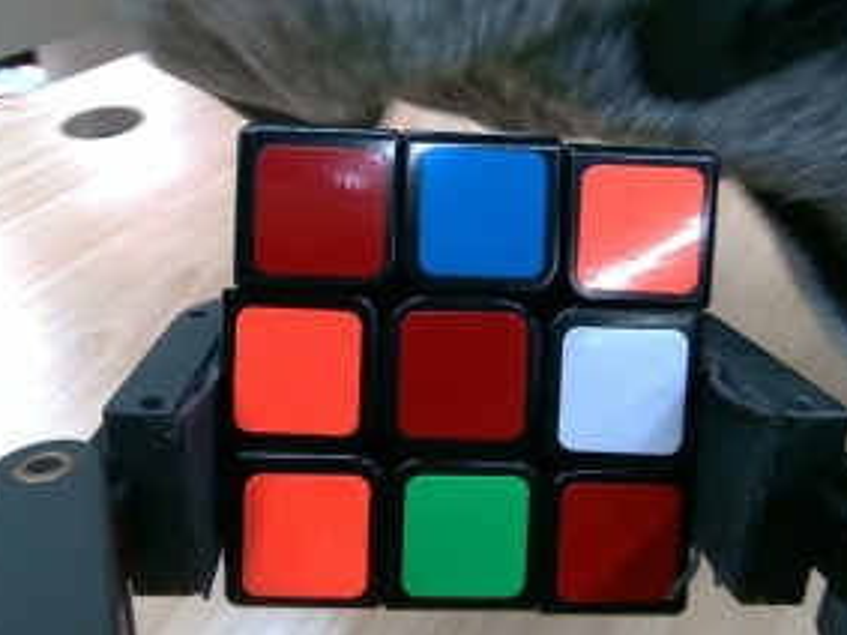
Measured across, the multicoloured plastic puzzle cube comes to six centimetres.
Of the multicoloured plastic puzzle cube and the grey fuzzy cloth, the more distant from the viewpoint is the grey fuzzy cloth.
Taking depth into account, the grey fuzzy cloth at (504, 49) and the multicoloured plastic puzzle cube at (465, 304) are six centimetres apart.
